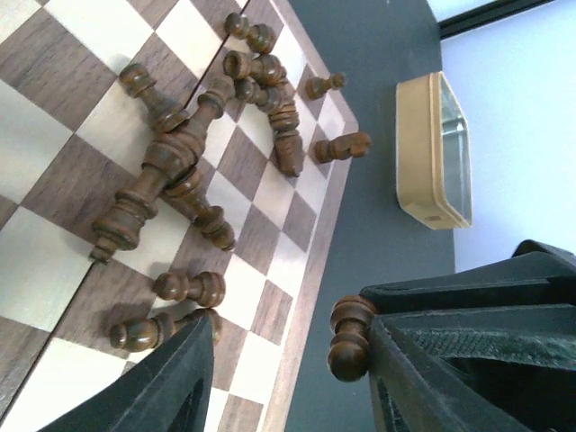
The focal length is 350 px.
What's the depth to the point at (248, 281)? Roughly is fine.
About 19 cm from the camera.
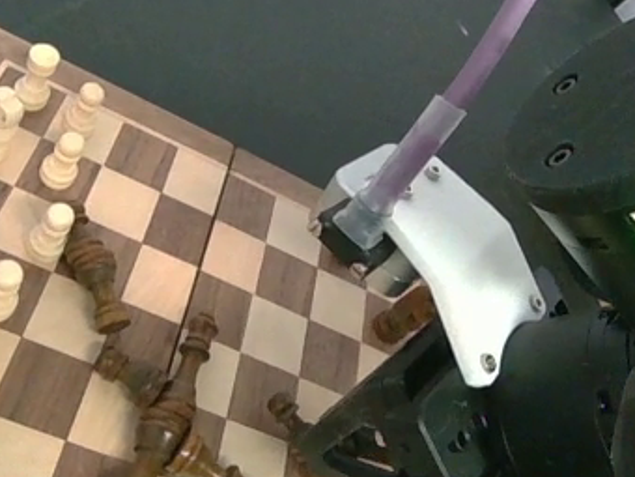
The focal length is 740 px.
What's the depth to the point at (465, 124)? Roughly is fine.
About 56 cm from the camera.
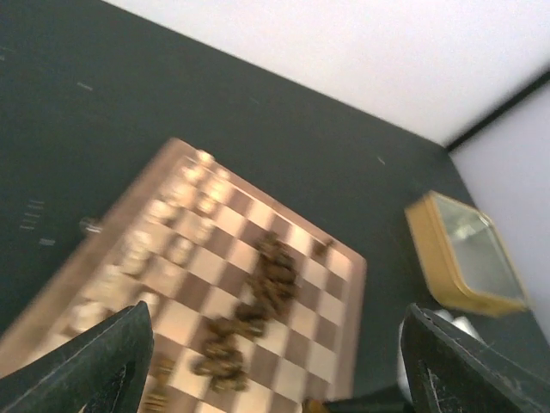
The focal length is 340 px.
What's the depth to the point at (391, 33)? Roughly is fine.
About 64 cm from the camera.
